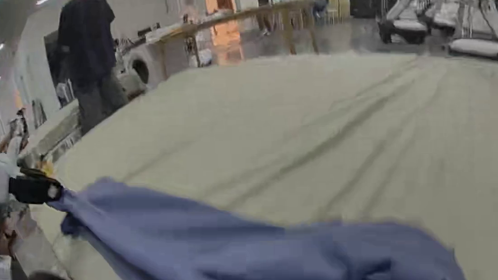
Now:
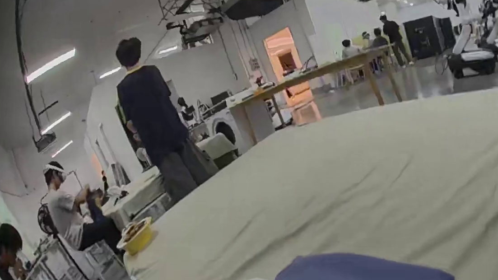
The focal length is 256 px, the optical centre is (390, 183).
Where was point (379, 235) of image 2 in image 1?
[204, 170]
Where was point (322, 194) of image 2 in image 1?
[184, 133]
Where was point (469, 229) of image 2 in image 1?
[272, 170]
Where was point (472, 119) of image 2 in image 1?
[347, 77]
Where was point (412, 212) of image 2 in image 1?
[239, 152]
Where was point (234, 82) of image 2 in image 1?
[164, 16]
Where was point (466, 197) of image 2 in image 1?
[287, 143]
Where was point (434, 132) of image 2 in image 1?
[304, 84]
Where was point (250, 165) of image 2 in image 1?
[152, 104]
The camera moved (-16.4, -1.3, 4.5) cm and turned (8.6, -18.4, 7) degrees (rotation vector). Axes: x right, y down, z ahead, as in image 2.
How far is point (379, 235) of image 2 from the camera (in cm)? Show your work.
Match in image 1: (204, 170)
Lens distortion: too large to triangulate
Depth ≈ 39.0 cm
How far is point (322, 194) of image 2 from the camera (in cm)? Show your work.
Match in image 1: (184, 133)
Lens distortion: too large to triangulate
Depth ≈ 56.7 cm
